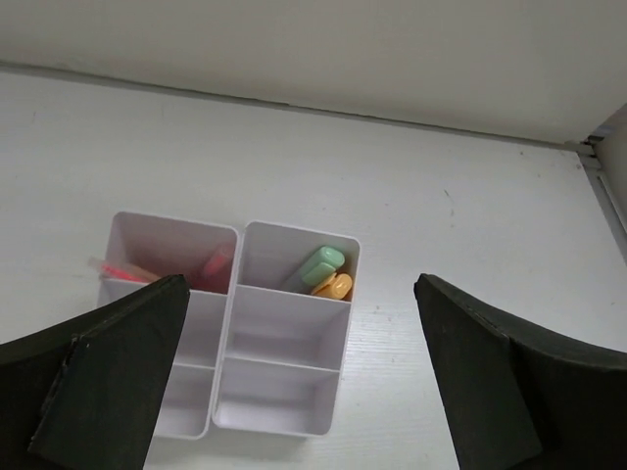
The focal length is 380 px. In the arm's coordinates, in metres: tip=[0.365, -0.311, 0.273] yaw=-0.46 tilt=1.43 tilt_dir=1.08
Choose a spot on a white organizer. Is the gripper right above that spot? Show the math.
White organizer: pixel (238, 372)
Where the gripper would land: (255, 388)
Error right in the picture ≈ -0.017 m
Error up in the picture ≈ 0.007 m
Picture right, in the arm's axes = (cos(yaw), sin(yaw)) = (cos(-0.46), sin(-0.46)) = (0.896, -0.444)
Picture up, in the arm's axes = (-sin(yaw), cos(yaw)) = (0.444, 0.896)
Move = error right × picture right + error up × picture up = -0.017 × (0.896, -0.444) + 0.007 × (0.444, 0.896) = (-0.012, 0.014) m
Target = tip + move = (0.365, -0.311) + (-0.012, 0.014) = (0.353, -0.297) m
Length of the move = √((-0.012)² + 0.014²) = 0.018 m
Lined up (within 0.02 m)? 0.018 < 0.02, so yes
